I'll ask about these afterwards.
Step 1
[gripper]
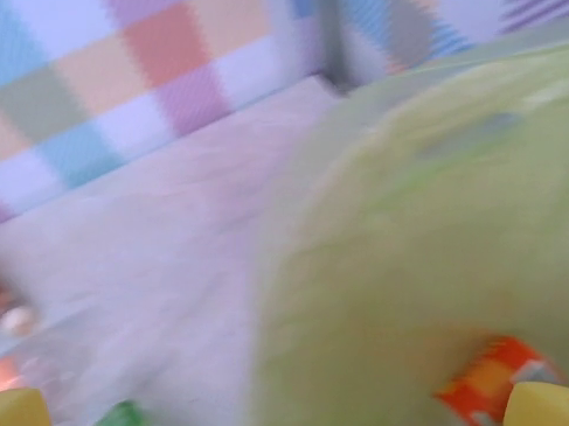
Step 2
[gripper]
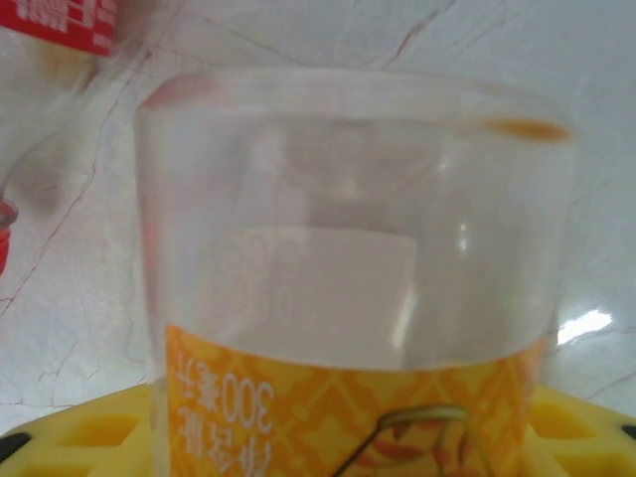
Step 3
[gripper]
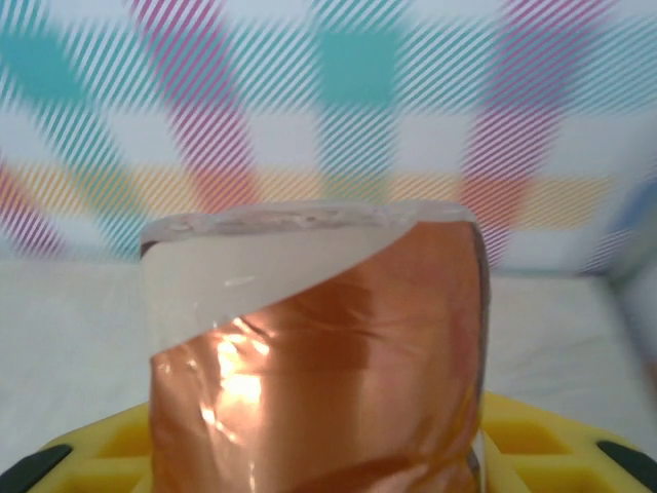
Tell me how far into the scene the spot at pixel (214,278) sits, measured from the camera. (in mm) 64 millimeters.
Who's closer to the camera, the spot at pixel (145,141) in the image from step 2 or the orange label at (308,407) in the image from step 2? The orange label at (308,407) in the image from step 2.
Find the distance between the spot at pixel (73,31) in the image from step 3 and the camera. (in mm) 408 millimeters.
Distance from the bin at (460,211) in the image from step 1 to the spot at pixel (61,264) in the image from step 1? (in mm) 498 millimeters.
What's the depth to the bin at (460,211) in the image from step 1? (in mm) 240 millimeters.
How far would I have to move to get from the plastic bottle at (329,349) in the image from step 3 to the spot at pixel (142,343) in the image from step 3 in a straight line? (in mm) 554 millimeters.
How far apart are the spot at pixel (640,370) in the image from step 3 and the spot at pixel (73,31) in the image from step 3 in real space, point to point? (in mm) 756 millimeters.
